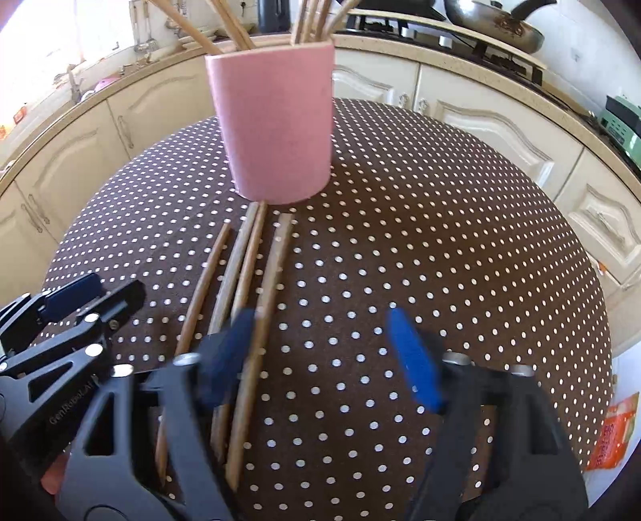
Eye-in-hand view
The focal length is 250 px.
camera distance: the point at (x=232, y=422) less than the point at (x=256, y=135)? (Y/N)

Y

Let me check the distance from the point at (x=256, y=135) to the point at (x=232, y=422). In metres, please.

0.158 m

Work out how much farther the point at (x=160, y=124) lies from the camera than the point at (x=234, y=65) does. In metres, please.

0.611 m

